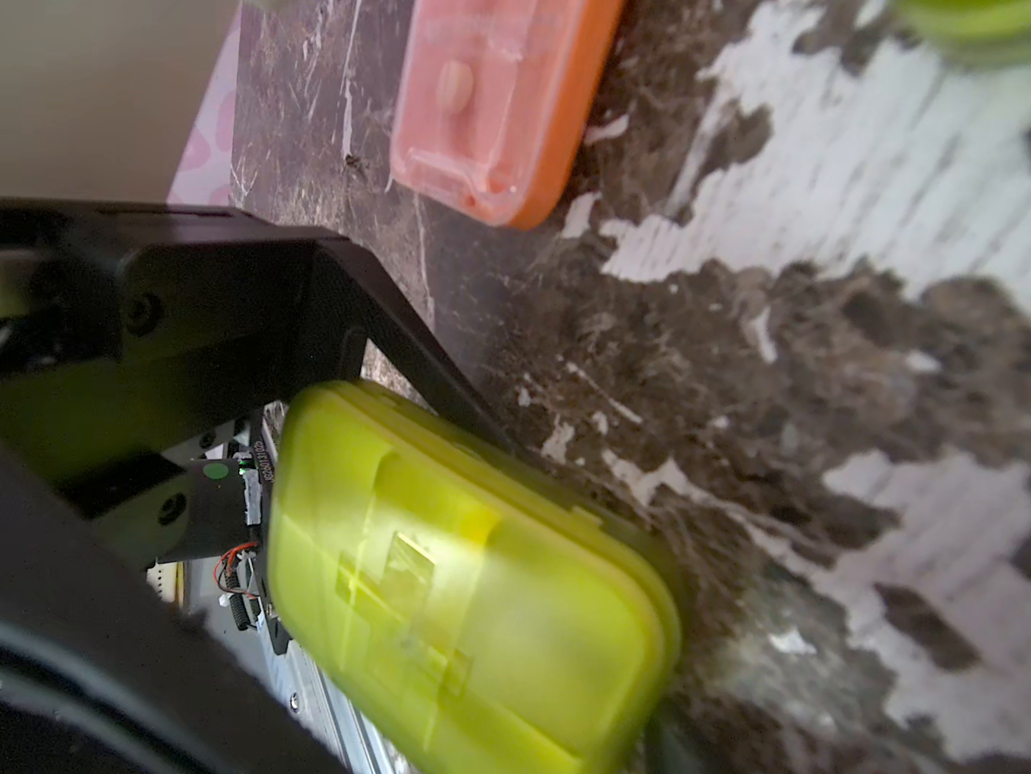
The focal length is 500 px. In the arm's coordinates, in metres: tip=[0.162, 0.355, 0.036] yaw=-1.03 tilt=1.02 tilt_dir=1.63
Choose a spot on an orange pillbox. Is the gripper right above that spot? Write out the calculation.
Orange pillbox: at (499, 100)
Going straight down, the gripper lands at: (487, 719)
Gap right in the image ≈ -0.014 m (as if seen from straight overhead; perspective puts the point's pixel right of the landing spot)
Gap up in the image ≈ 0.120 m
Image right, in the arm's axes = (cos(yaw), sin(yaw)) = (cos(-1.03), sin(-1.03)) = (0.515, -0.857)
Image up, in the arm's axes = (-sin(yaw), cos(yaw)) = (0.857, 0.515)
Move = gap right · image right + gap up · image up = -0.014 · (0.515, -0.857) + 0.120 · (0.857, 0.515) = (0.096, 0.074) m
New position = tip + move = (0.162, 0.355) + (0.096, 0.074) = (0.258, 0.429) m
Distance to move = √(0.096² + 0.074²) = 0.121 m
Lined up (within 0.02 m)? 0.121 ≥ 0.02, so no
